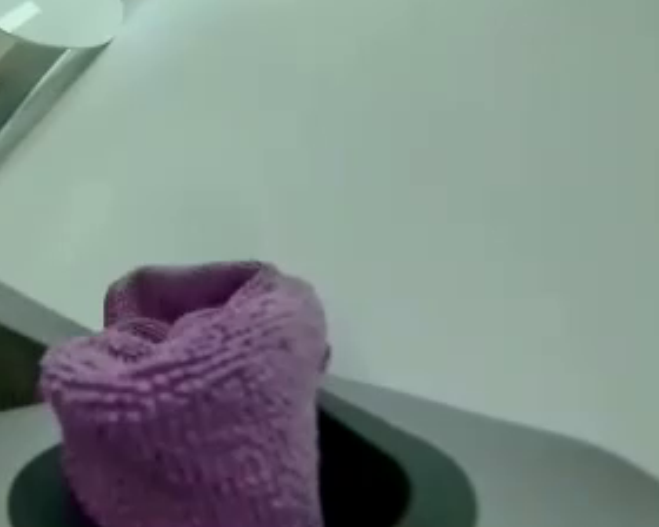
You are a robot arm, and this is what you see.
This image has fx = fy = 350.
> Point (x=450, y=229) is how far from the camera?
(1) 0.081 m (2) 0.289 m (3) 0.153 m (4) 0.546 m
(3)
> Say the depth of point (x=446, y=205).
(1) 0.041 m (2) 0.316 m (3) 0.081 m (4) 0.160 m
(4)
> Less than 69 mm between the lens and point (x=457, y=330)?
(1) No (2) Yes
(1)
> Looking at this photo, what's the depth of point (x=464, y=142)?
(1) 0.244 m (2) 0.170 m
(2)
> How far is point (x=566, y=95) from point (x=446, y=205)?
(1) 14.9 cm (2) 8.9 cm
(2)
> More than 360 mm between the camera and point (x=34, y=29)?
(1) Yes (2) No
(1)
